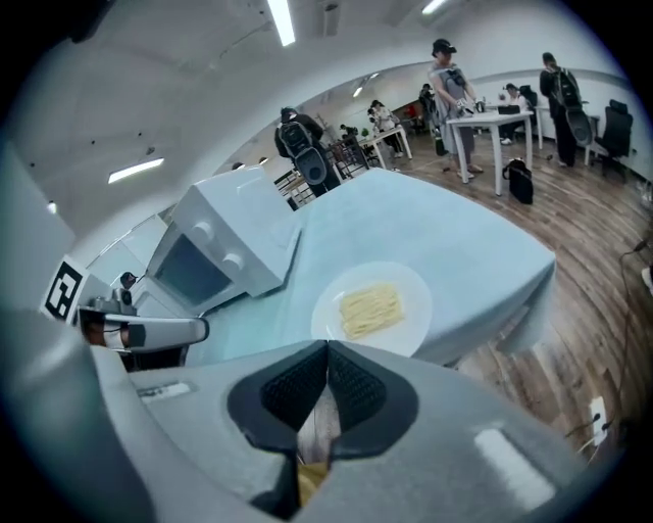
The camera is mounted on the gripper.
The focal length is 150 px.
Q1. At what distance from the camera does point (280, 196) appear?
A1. About 43.7 centimeters.

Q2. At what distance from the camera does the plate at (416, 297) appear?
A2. About 15.4 centimeters.

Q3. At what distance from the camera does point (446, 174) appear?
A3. About 164.4 centimeters.

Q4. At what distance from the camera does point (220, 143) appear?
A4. About 253.6 centimeters.

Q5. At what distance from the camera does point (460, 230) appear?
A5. About 18.9 centimeters.

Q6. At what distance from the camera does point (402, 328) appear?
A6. About 14.0 centimeters.

